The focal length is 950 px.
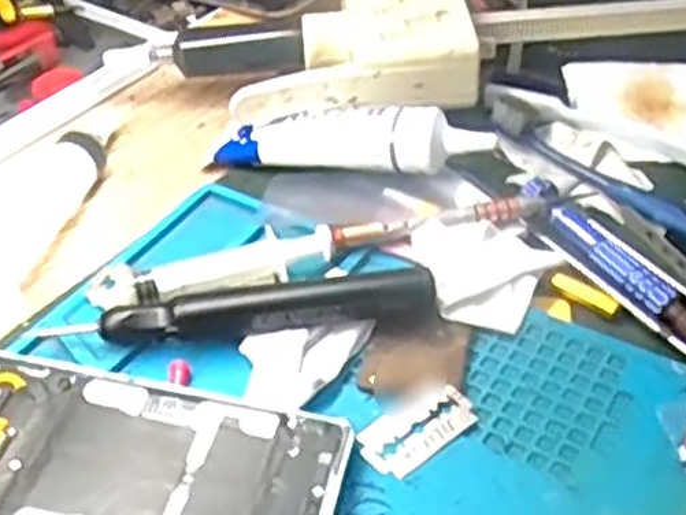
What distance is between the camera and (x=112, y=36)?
0.541 metres

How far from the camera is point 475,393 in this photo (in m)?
0.343

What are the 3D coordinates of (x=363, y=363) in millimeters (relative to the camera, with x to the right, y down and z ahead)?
(8, 39, 353)

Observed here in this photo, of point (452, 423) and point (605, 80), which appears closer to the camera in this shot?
point (452, 423)

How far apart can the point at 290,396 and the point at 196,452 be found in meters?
0.040

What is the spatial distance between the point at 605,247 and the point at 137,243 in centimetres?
19.7

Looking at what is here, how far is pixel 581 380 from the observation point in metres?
0.347

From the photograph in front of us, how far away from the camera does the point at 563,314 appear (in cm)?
37.6

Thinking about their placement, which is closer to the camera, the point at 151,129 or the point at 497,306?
the point at 497,306

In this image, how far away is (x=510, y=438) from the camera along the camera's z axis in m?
0.328

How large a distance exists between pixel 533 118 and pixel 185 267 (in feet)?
0.609

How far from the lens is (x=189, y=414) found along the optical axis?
322 millimetres

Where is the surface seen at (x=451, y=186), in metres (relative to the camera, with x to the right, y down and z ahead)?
(0.048, -0.032, 0.424)

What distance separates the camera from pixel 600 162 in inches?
17.45

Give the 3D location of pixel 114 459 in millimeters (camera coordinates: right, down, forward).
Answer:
(-75, 66, 309)

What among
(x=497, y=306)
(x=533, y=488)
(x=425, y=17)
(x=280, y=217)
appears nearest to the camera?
(x=533, y=488)

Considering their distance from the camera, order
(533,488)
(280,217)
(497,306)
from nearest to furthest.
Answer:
1. (533,488)
2. (497,306)
3. (280,217)

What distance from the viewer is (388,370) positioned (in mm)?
350

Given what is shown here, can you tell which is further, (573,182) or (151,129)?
(151,129)

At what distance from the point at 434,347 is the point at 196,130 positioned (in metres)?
0.196

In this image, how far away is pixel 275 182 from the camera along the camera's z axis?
0.444 m

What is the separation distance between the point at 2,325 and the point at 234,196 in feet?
0.379

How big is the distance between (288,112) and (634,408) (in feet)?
0.691
